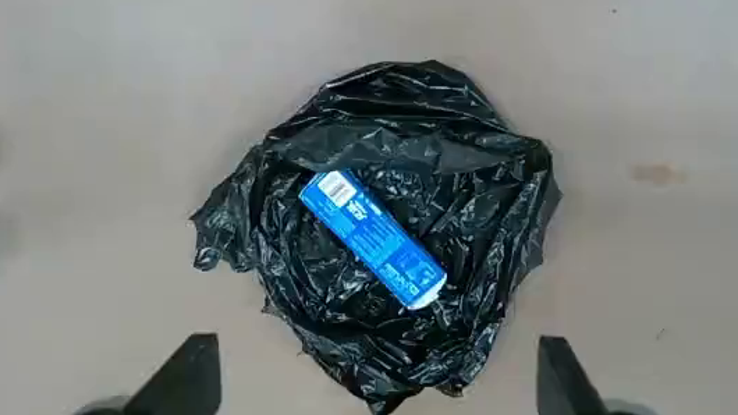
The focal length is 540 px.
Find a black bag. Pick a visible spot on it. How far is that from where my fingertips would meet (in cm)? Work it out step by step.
Where the fingertips would meet: at (382, 344), depth ≈ 15.6 cm
Black bag: at (368, 347), depth ≈ 61.9 cm
Ahead = object depth − fingertip depth = 61.9 − 15.6 = 46.3 cm
Right of the fingertips ≈ -4.0 cm
Down from the fingertips ≈ 15.4 cm
Total distance = √(ahead² + right² + down²) = √(46.3² + (-4.0)² + 15.4²) = 49.0 cm
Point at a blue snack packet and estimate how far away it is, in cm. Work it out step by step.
Position in the image: (369, 237)
Edges: (314, 175), (435, 298)
Size in the image = √((435 − 314)² + (298 − 175)²) = 173 px
Physical size ≈ 18.9 cm
Distance from the camera = focal length × physical size / size in the image = 540 × 18.9 / 173 = 59.0 cm
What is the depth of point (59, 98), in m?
0.606
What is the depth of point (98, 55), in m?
0.597
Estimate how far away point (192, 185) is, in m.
0.630
